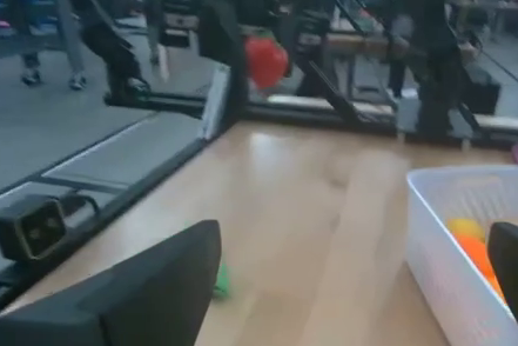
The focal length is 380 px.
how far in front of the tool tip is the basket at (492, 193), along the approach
Close to 242 millimetres.

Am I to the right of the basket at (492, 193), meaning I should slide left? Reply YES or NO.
NO

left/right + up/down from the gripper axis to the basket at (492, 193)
Go 159 millimetres right and 81 millimetres down.

